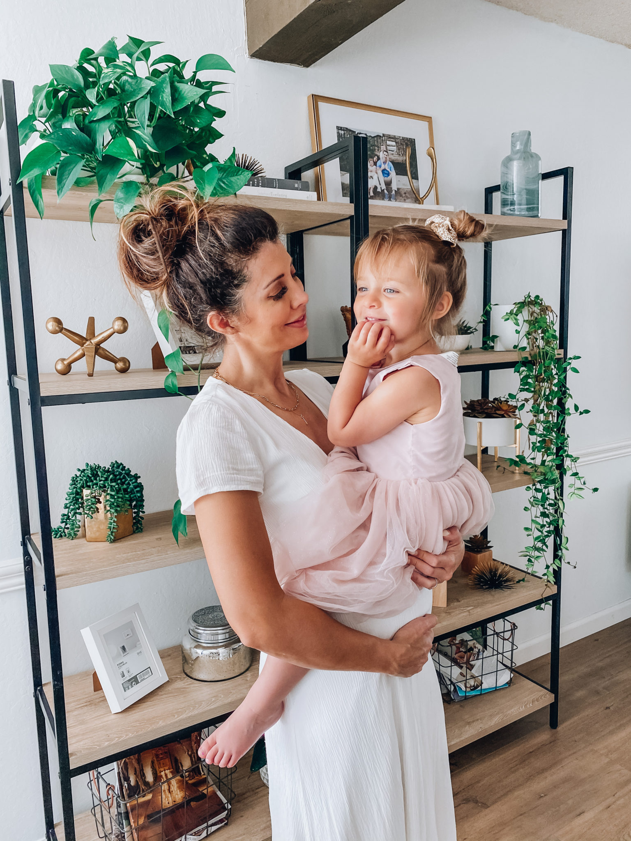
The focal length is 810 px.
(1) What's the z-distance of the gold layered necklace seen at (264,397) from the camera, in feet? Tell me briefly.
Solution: 4.4 feet.
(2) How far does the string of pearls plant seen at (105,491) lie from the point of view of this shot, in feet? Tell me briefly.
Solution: I'd say 5.3 feet.
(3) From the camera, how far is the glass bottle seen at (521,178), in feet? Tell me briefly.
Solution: That's 7.2 feet.
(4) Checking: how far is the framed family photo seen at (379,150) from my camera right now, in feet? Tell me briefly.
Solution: That's 7.1 feet.
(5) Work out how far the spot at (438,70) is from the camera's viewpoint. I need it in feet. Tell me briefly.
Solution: The spot at (438,70) sits about 7.5 feet away.
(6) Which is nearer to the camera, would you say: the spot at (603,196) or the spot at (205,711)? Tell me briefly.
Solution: Closer: the spot at (205,711)
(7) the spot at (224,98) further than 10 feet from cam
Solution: No
